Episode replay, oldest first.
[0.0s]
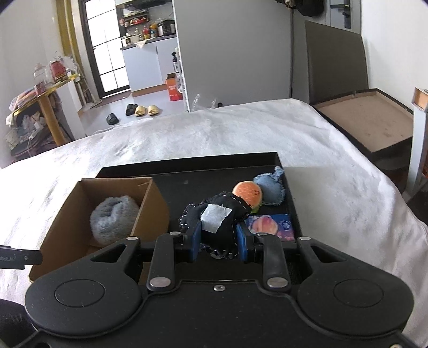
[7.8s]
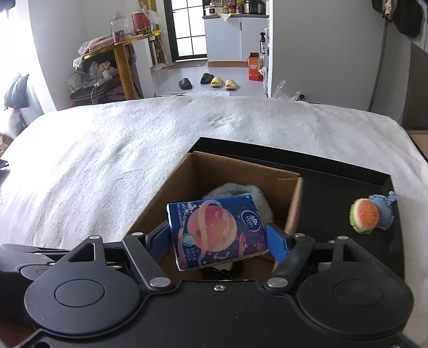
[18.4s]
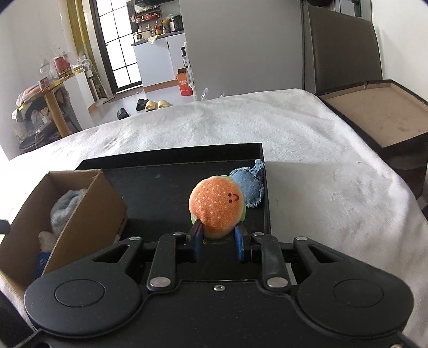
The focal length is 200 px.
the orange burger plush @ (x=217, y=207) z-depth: 0.129 m
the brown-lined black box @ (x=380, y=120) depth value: 0.395 m
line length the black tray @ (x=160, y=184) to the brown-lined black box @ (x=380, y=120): 0.562 m
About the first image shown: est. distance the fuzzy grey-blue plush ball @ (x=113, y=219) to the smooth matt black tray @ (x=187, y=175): 0.186 m
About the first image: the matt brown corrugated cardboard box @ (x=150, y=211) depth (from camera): 0.239 m
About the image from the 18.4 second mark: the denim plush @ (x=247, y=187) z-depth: 0.261 m
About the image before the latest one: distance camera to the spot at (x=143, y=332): 0.035 m
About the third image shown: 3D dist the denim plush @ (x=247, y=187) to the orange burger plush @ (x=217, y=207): 0.137 m
